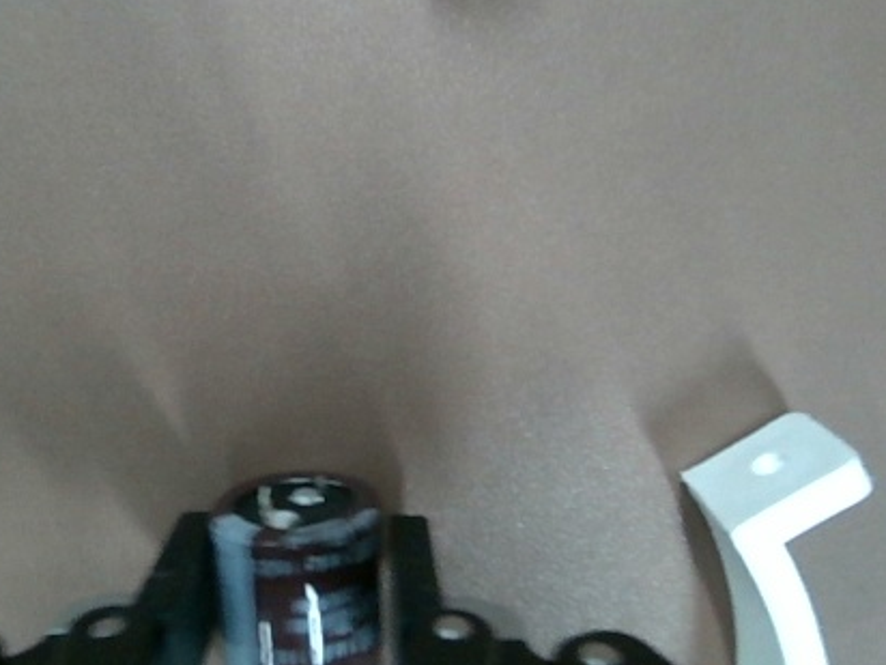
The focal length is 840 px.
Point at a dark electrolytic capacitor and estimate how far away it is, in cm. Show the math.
Position in the image: (295, 536)
Edges: (225, 630), (379, 626)
Size in pixels = √((379 − 225)² + (630 − 626)²) = 154 px
Actual size ≈ 2.7 cm
Depth = focal length × actual size ÷ size in pixels = 840 × 2.7 ÷ 154 = 14.7 cm
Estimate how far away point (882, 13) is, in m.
0.15
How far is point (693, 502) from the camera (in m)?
0.17
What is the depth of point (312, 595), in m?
0.14
